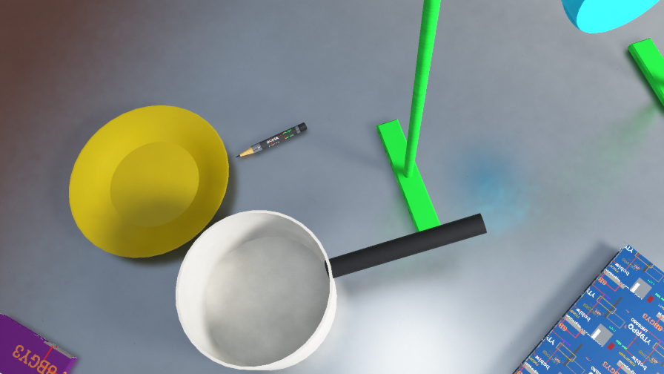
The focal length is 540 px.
Comparing how far the point at 321,339 and the pen at 274,139 are from the camera, the farther is the pen at 274,139.
The photo places the pot at 277,285 at a depth of 670 millimetres.
Relative to the camera, the plate at 148,181 sits at a depth of 734 millimetres.
